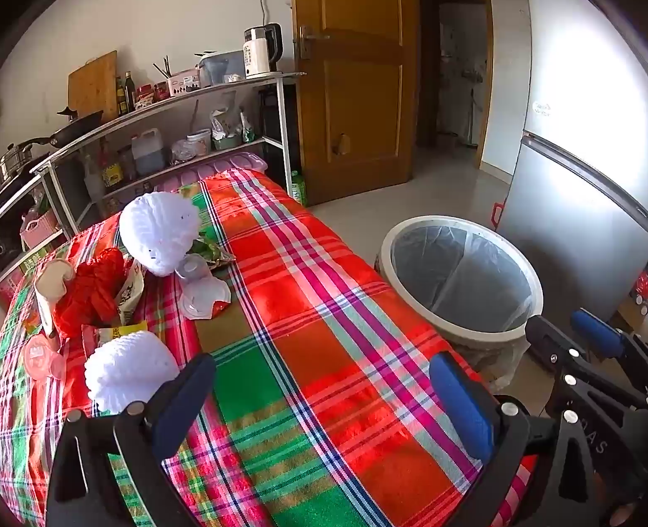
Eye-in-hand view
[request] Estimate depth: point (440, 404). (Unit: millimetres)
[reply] 131 millimetres or so.
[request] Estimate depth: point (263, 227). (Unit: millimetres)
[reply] 284 millimetres or so.
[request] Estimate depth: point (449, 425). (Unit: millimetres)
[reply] 119 millimetres or so.
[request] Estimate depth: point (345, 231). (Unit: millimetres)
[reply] 1191 millimetres or so.
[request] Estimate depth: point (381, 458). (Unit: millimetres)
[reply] 108 millimetres or so.
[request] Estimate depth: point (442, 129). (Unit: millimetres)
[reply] 2600 millimetres or so.
